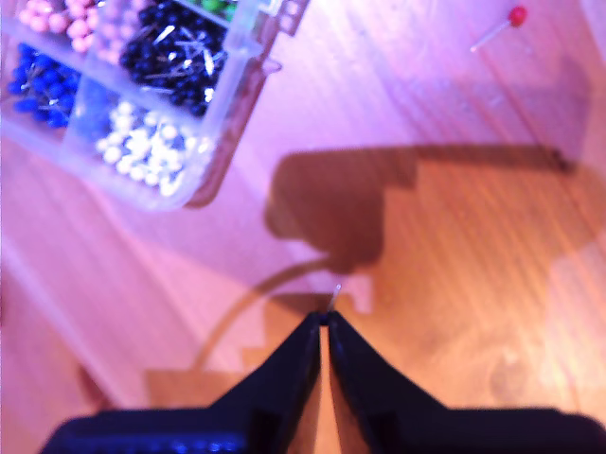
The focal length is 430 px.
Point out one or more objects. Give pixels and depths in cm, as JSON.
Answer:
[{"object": "thin metal pin shaft", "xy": [338, 288], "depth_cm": 13.2}]

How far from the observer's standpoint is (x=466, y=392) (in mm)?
137

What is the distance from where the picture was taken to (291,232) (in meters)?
0.128

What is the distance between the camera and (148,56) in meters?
0.108

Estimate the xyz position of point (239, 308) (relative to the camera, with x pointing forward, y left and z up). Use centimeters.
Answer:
(14.0, 2.3, -2.5)

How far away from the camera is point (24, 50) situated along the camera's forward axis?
4.52 inches

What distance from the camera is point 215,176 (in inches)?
4.96

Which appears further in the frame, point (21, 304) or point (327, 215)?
point (21, 304)

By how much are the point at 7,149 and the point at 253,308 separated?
0.301 ft

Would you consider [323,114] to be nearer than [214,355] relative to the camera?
Yes

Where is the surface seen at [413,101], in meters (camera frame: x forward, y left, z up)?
(0.111, -0.027, 0.034)

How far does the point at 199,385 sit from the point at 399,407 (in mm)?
96

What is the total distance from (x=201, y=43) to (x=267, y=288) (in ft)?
0.236

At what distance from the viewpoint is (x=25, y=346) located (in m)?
0.160

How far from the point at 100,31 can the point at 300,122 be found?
0.055 m

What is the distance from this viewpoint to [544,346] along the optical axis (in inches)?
5.00

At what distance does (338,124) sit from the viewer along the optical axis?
0.379 feet

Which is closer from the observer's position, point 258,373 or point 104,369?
point 258,373
